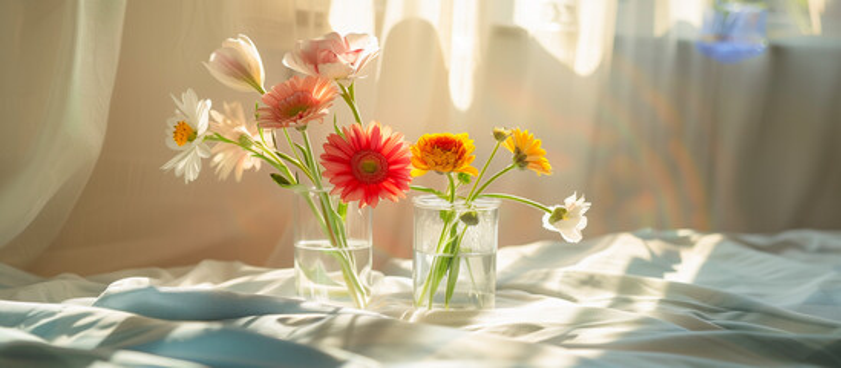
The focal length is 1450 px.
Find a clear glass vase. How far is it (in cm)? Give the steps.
Location: (331, 250)
Endpoints: (320, 190), (343, 305)
Size in the image = √((343 - 320)² + (305 - 190)²) = 117 px
Real size ≈ 10.7 cm
Depth = focal length · real size / size in the image = 1450 · 10.7 / 117 = 132.6 cm
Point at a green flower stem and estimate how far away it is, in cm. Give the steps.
Location: (336, 230)
Endpoints: (301, 131), (363, 307)
Size in the image = √((363 - 301)² + (307 - 131)²) = 187 px
Real size ≈ 16.9 cm
Depth = focal length · real size / size in the image = 1450 · 16.9 / 187 = 131.0 cm
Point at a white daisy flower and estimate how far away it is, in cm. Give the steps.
Location: (187, 135)
Endpoints: (184, 181), (192, 89)
Size in the image = √((192 - 184)² + (181 - 89)²) = 92 px
Real size ≈ 7.9 cm
Depth = focal length · real size / size in the image = 1450 · 7.9 / 92 = 124.5 cm
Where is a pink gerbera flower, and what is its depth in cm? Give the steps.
Location: (368, 164)
Endpoints: (322, 154), (411, 177)
Size in the image = √((411 - 322)² + (177 - 154)²) = 92 px
Real size ≈ 7.8 cm
Depth = focal length · real size / size in the image = 1450 · 7.8 / 92 = 122.9 cm
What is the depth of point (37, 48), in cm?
166.6
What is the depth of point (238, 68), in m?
1.263
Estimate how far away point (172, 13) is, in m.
1.756
